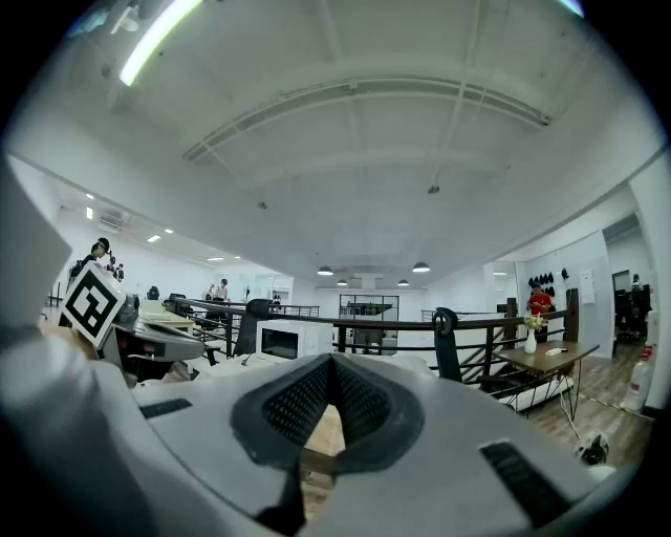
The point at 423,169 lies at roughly 2.4 metres from the camera.
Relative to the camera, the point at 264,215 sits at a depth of 3.5 metres.
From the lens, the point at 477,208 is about 2.7 metres away.
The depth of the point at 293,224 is 4.2 metres.
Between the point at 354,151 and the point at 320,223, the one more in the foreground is the point at 354,151.
